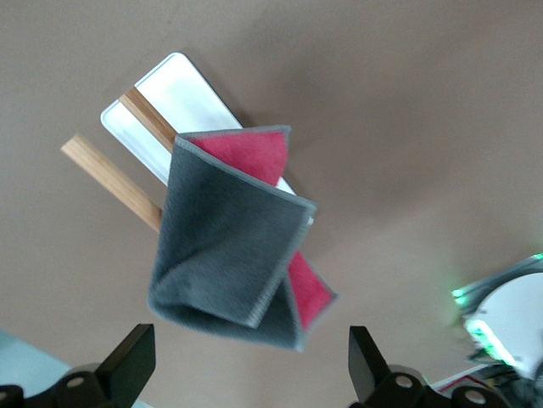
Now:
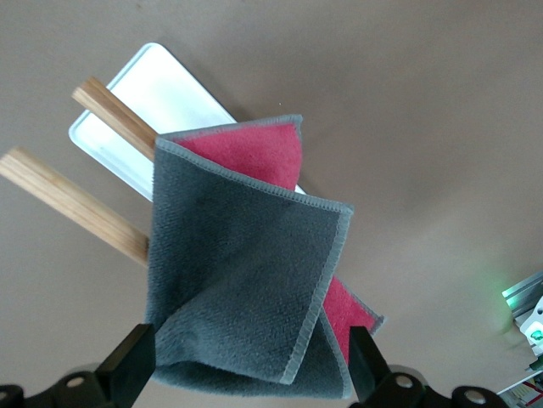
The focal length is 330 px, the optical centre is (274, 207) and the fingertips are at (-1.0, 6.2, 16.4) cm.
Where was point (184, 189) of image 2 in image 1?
[192, 177]
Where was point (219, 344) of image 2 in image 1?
[206, 292]
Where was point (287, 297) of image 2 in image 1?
[259, 264]
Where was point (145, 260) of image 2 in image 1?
[158, 226]
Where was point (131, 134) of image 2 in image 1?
[156, 131]
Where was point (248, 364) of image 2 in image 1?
[225, 309]
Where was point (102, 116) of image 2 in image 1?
[137, 115]
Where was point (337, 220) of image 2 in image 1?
[303, 212]
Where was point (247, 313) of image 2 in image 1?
[228, 272]
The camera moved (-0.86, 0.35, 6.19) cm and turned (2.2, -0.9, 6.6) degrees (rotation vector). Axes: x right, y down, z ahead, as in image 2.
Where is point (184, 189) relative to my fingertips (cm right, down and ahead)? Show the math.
Match in image 1: (192, 177)
Lens distortion: small
With the camera's turn undone = (192, 177) rotated by (-2.2, 0.9, -6.6) degrees = (195, 199)
Parallax in x = 195 - 184 = 11 px
Pixels from centre = 195 - 274 = -79 px
Depth = (focal length * move right - pixels from centre * move ahead) / parallax = (330 * (-0.86) - (-79) * 6.19) / 11 = (-283.8 - (-489.01)) / 11 = 205.21 / 11 = 18.7 cm
Right of the camera = (x - centre x) * depth / focal length = (184 - 274) * 18.7 / 330 = -5.1 cm
Down from the camera = (y - centre y) * depth / focal length = (189 - 207) * 18.7 / 330 = -1.0 cm
From the fingertips = (right, down, depth) - fingertips = (-5.1, -1.0, 18.7) - (-1.0, 6.2, 16.4) = (-4.1, -7.2, 2.3) cm
Would the fingertips close on that exact spot? no
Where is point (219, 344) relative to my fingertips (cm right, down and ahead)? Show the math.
Match in image 1: (206, 292)
Lens distortion: small
With the camera's turn undone = (206, 292) rotated by (-2.2, 0.9, -6.6) degrees = (222, 312)
Parallax in y = 312 - 344 = -32 px
Pixels from centre = 312 - 207 = 105 px
Depth = (focal length * move down - pixels from centre * move ahead) / parallax = (330 * 0.35 - 105 * 6.19) / (-32) = (115.5 - 649.95) / (-32) = -534.45 / (-32) = 16.7 cm
Right of the camera = (x - centre x) * depth / focal length = (219 - 274) * 16.7 / 330 = -2.8 cm
Down from the camera = (y - centre y) * depth / focal length = (344 - 207) * 16.7 / 330 = 6.9 cm
From the fingertips = (right, down, depth) - fingertips = (-2.8, 6.9, 16.7) - (-1.0, 6.2, 16.4) = (-1.8, 0.7, 0.3) cm
Would the fingertips close on that exact spot? yes
